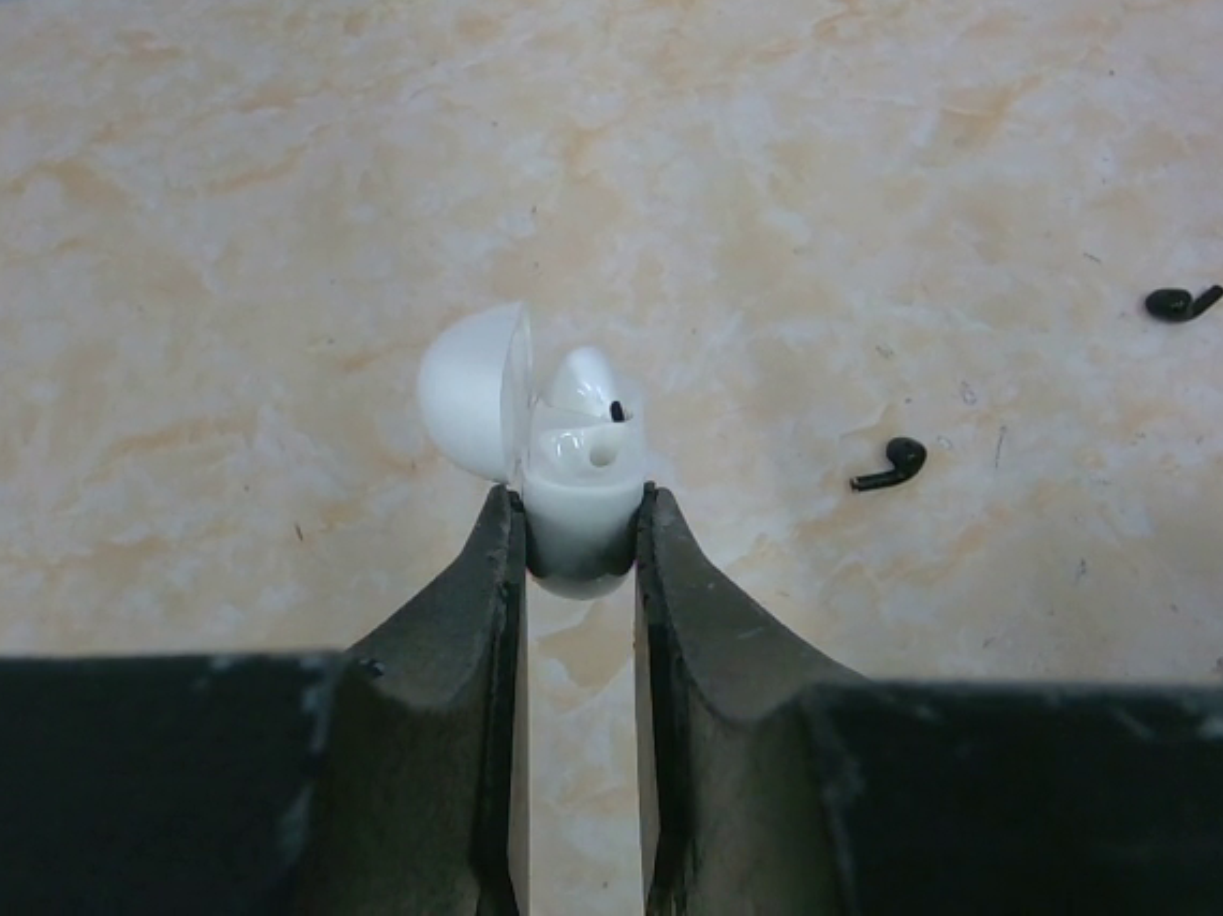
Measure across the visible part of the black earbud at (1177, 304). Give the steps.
Physical size: about 2.8 cm
Endpoints: (1146, 305), (1213, 303)
Apparent size = sqrt((1213 - 1146)^2 + (305 - 303)^2) = 67 px
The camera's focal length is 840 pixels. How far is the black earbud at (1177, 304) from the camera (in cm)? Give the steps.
Distance = focal length * physical size / apparent size = 840 * 2.8 / 67 = 35.1 cm
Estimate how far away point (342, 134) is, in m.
0.446
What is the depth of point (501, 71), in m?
0.452
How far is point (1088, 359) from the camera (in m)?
0.353
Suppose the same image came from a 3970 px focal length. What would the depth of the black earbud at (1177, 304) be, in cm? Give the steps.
Distance = focal length * physical size / apparent size = 3970 * 2.8 / 67 = 165.9 cm
